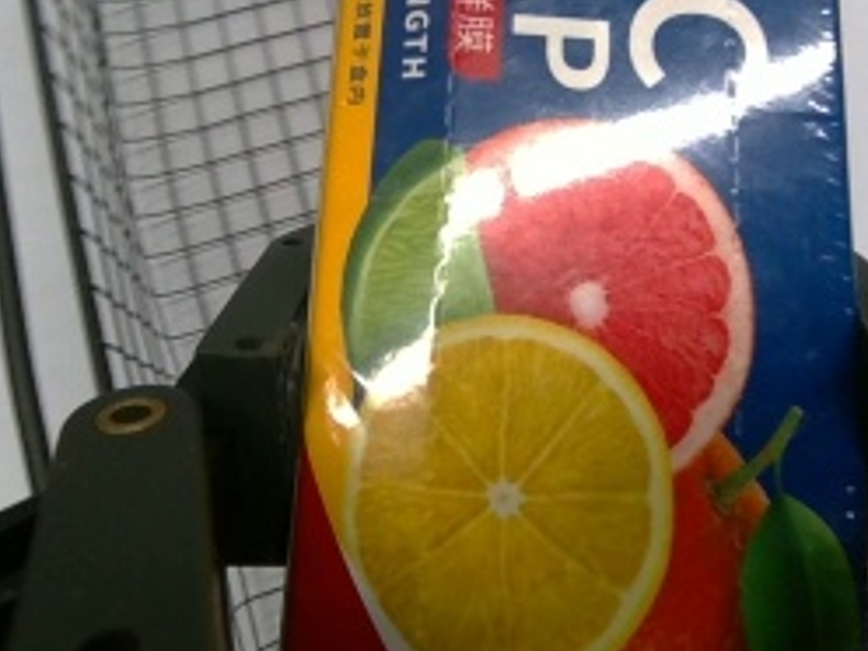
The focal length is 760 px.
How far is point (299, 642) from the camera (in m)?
0.068
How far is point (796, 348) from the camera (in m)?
0.073
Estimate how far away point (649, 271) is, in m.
0.074
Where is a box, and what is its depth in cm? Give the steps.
Location: (582, 481)
Endpoints: (316, 266), (852, 266)
Span in the image = 852 - 316 = 536 px
Real span ~ 5.3 cm
Distance from the camera = focal length * real span / span in the image = 760 * 5.3 / 536 = 7.5 cm
